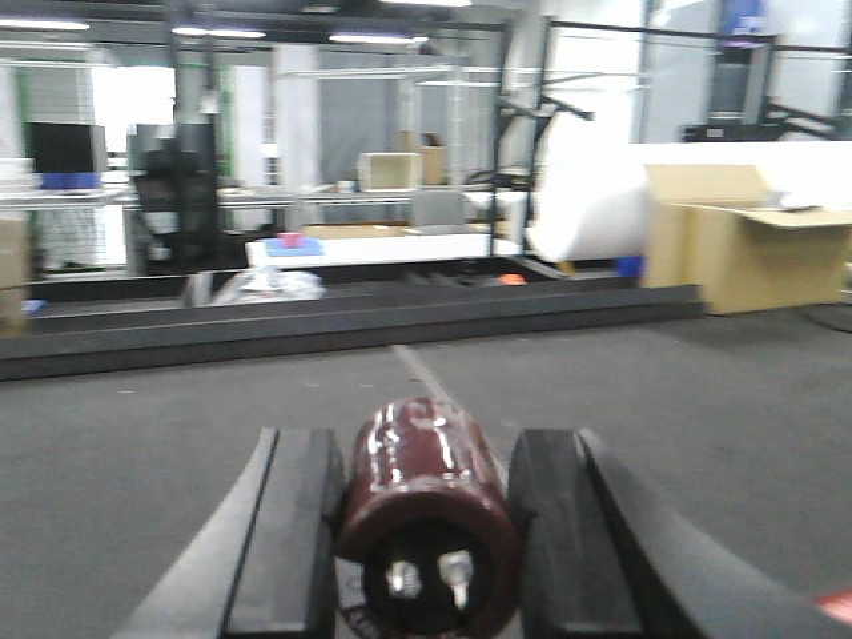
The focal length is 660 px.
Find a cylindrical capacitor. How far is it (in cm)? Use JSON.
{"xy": [430, 535], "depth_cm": 9.6}
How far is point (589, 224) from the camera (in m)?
1.687
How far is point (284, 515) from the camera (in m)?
0.088
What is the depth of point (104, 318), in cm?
132.3
